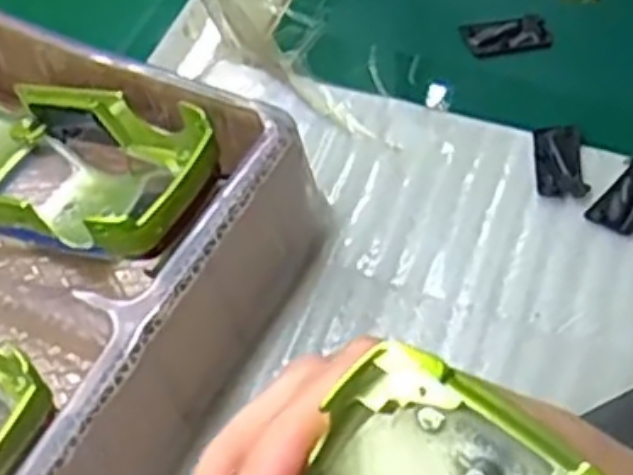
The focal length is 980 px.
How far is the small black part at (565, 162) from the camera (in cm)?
34.4
